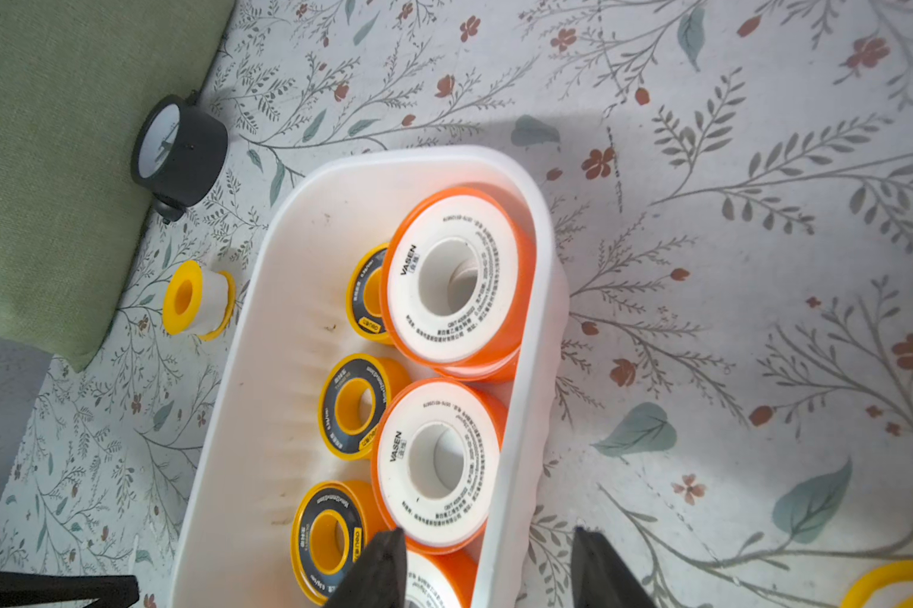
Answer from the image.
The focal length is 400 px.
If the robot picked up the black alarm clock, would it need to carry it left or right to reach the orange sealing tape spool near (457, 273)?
right

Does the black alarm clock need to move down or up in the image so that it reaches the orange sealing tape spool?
down

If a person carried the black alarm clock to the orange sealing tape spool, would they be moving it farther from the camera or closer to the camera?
closer

